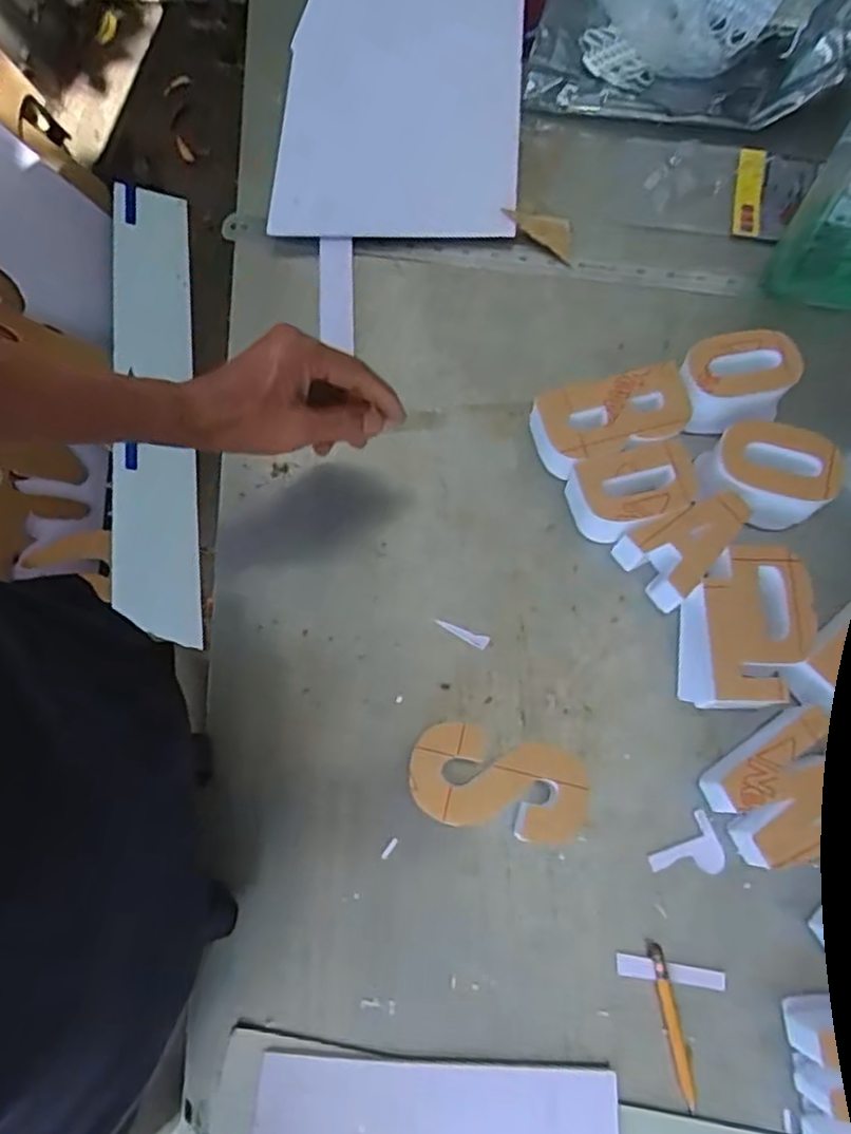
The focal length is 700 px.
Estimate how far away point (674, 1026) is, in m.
0.429
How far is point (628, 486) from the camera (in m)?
0.501
